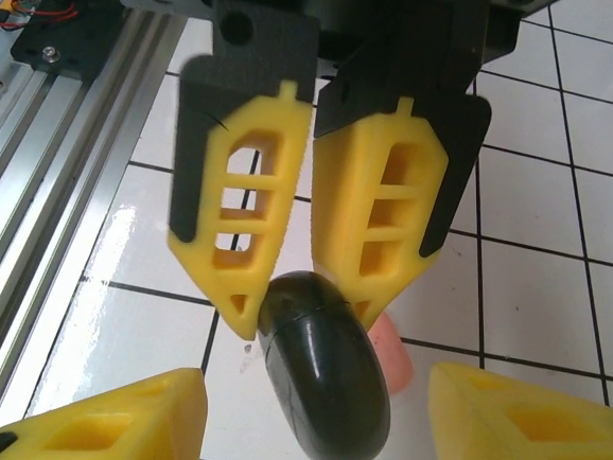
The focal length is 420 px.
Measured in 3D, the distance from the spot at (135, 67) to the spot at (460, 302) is 34.8 centimetres.
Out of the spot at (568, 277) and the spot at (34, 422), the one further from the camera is the spot at (568, 277).
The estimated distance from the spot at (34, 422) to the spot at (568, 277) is 39.5 centimetres.
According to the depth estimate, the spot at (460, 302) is 33.1 centimetres from the camera.
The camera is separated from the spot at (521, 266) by 35.3 centimetres.
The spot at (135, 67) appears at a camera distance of 37.8 centimetres.
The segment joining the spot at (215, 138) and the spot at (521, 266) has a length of 34.0 centimetres.
